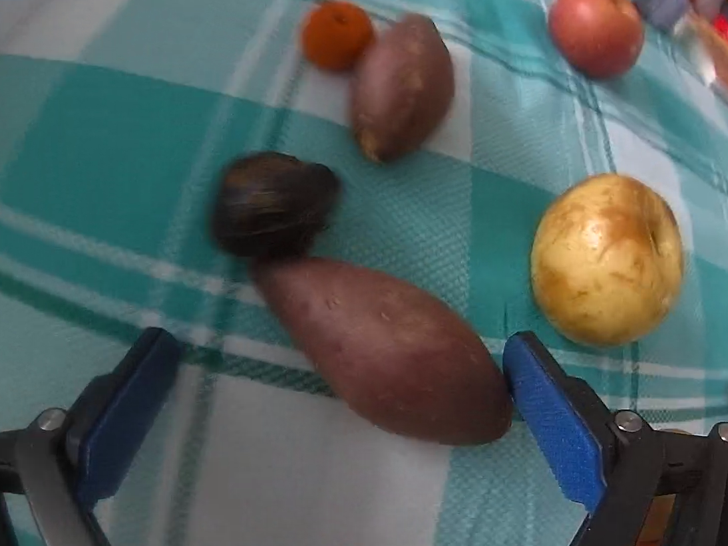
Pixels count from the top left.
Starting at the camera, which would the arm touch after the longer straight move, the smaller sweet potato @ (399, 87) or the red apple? the red apple
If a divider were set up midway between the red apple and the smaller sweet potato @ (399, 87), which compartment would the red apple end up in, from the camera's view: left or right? right
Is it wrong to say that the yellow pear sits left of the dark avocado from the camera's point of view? yes
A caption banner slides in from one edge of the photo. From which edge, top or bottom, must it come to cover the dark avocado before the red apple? bottom
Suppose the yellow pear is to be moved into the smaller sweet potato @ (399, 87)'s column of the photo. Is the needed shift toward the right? no
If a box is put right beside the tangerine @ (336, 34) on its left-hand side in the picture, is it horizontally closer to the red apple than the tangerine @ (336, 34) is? no
